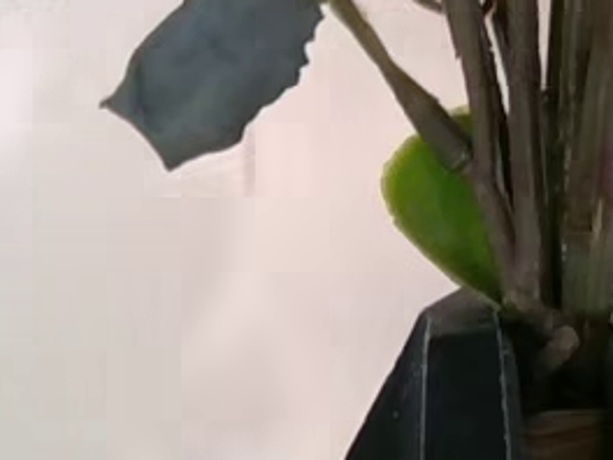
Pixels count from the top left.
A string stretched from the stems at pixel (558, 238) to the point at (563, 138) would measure 1.0 cm.
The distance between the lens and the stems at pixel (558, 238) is 8.5 cm.
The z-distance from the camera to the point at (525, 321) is 8.6 cm.
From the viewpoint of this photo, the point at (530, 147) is 8.4 cm away.
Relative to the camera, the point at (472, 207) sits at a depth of 9.2 cm.
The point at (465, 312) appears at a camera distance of 8.9 cm.
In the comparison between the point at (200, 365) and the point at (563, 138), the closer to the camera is the point at (563, 138).
